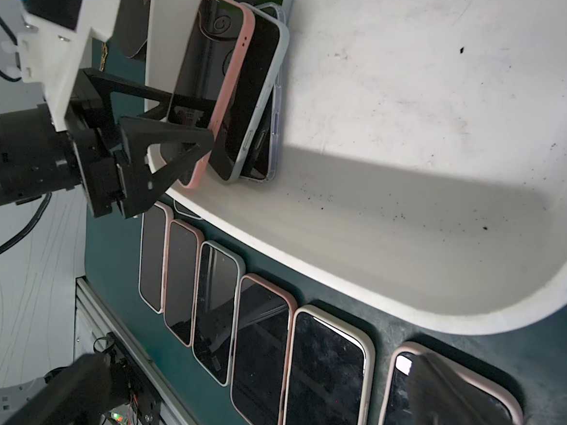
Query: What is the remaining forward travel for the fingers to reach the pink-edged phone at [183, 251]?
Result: about 289 millimeters
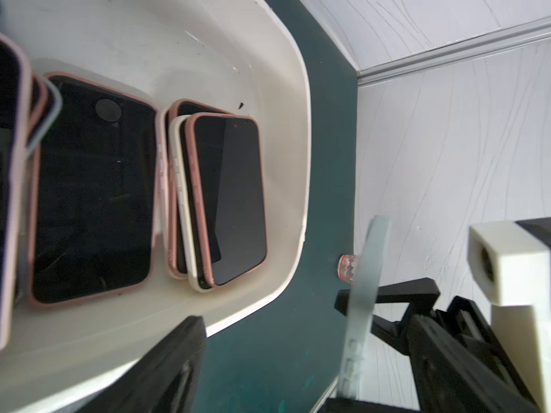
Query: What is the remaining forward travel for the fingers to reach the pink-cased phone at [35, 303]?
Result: about 42 millimeters
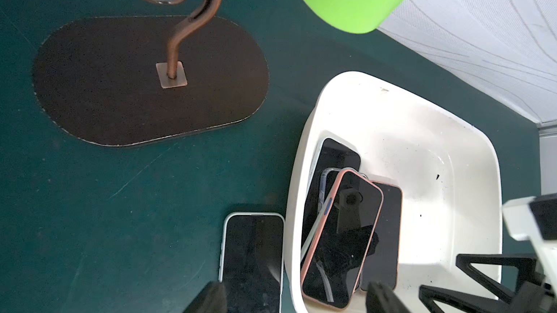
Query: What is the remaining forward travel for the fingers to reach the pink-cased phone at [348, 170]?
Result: about 203 millimeters
